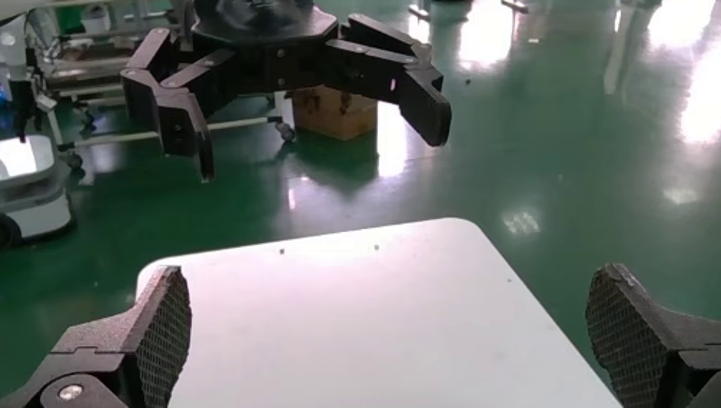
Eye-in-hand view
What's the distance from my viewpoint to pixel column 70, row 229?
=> 2.59 m
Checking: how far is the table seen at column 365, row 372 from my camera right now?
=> 0.79 m
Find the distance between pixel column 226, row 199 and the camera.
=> 2.81 m
